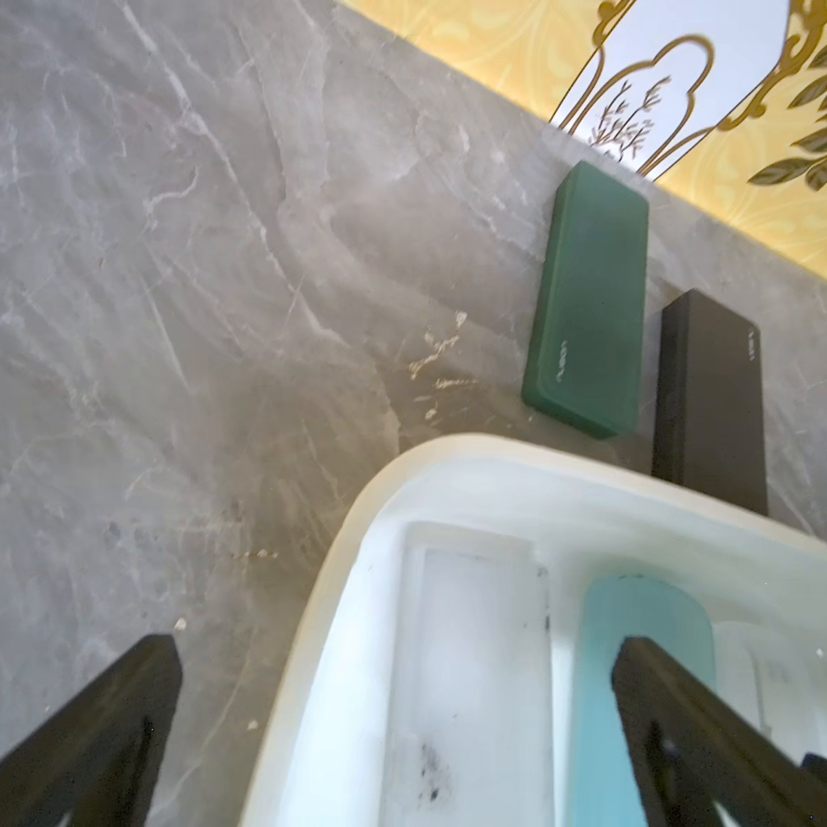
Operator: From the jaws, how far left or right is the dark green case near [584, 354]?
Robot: Right 12.4 cm
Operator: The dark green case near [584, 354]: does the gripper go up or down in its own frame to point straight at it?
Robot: Down
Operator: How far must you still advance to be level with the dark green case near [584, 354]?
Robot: 21.2 cm
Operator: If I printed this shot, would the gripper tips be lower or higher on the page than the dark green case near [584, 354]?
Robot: Lower
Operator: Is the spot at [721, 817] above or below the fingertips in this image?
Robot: Below
